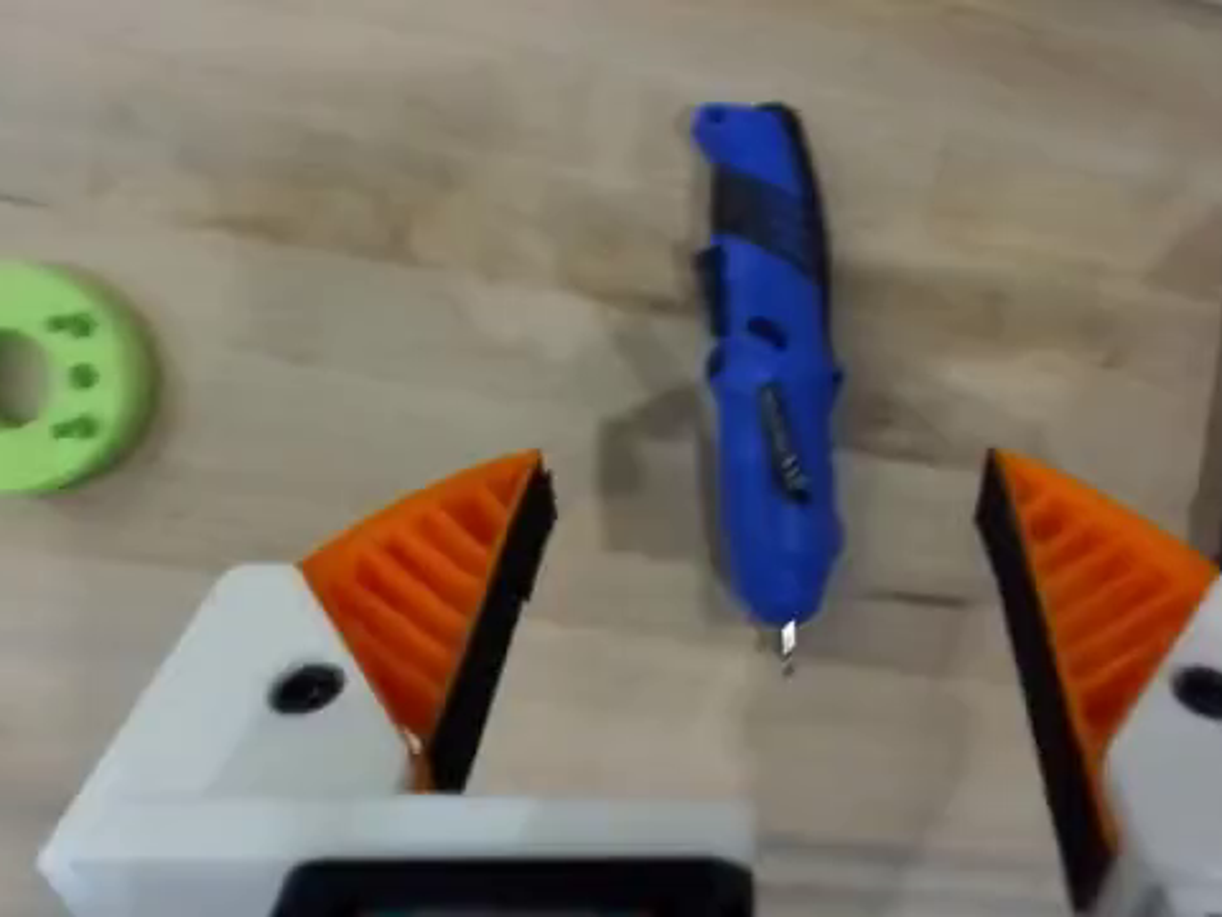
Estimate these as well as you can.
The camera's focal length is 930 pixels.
Question: How long is the blue screwdriver from one end to the other?
Answer: 21.9 centimetres, roughly.

Question: I'd like to know the width of the blue screwdriver.
Answer: That'd be about 5.4 centimetres.

Question: I'd like the distance from the camera to the blue screwdriver.
Answer: It's 36.5 centimetres away.

